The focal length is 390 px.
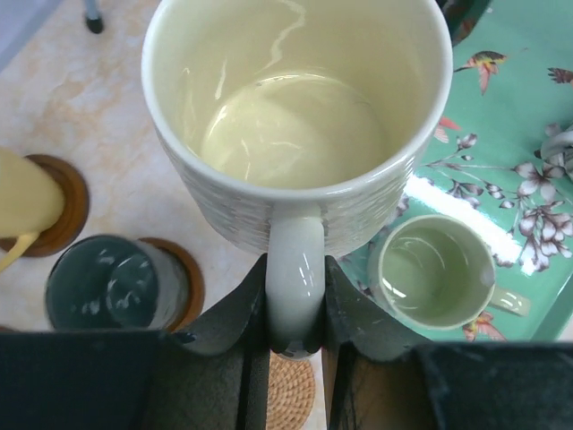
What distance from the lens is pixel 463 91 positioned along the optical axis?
40.2cm

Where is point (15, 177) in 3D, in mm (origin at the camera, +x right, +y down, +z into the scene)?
(-230, -32, 332)

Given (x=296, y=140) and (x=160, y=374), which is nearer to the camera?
(x=160, y=374)

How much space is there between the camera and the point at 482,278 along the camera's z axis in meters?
0.291

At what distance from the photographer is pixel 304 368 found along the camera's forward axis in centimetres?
36.4

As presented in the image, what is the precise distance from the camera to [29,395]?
31 millimetres

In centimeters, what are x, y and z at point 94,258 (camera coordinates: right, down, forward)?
(-16.0, 3.6, 32.5)

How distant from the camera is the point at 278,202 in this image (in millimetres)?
114

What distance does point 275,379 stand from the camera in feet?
1.192

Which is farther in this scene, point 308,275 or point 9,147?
point 9,147

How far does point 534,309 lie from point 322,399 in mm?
220

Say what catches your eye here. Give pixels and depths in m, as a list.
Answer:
- dark cup (113, 282): 0.374 m
- brown coaster (192, 267): 0.385 m
- woven coaster (292, 391): 0.361 m
- cream cup (296, 107): 0.187 m

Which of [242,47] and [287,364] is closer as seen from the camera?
[242,47]

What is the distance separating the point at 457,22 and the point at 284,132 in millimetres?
258

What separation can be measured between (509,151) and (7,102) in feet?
1.799

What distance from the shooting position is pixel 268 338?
111 mm

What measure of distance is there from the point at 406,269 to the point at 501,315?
10.0 cm

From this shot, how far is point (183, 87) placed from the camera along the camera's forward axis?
0.144 m
